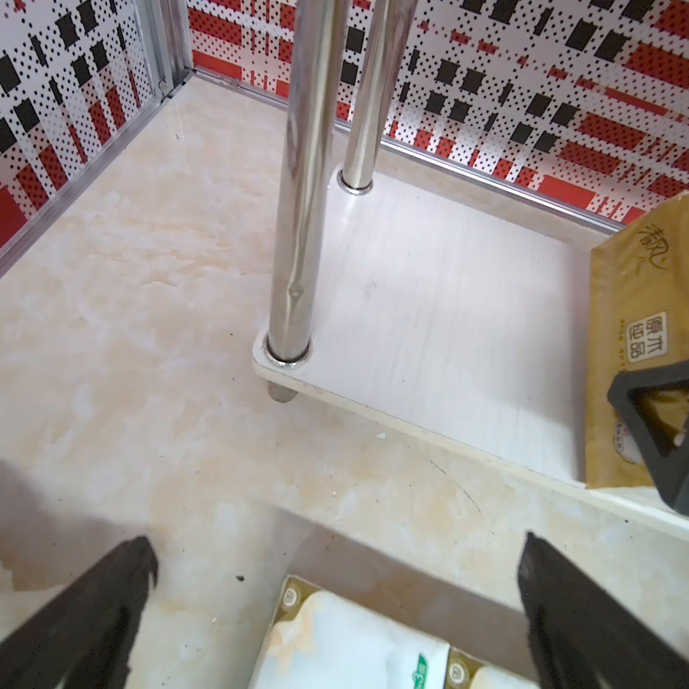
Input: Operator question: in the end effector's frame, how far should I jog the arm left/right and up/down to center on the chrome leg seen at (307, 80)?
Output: 0.6 cm to the left, then 9.9 cm up
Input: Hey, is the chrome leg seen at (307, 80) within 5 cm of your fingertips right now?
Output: No
